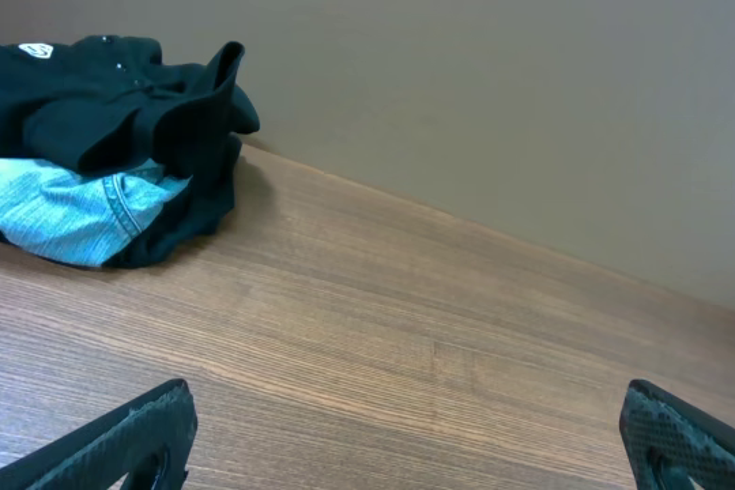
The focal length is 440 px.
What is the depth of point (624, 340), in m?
0.512
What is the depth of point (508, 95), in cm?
54.8
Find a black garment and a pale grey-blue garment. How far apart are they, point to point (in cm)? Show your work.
Black garment: at (94, 109), depth ≈ 32.9 cm
Pale grey-blue garment: at (71, 217), depth ≈ 29.8 cm
Offset in the image plane ≈ 8.3 cm
Depth offset = 32.9 − 29.8 = 3.1 cm
Distance = √(offset in the image plane² + depth offset²) = √(8.3² + 3.1²) = 8.9 cm
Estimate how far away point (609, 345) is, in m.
0.492
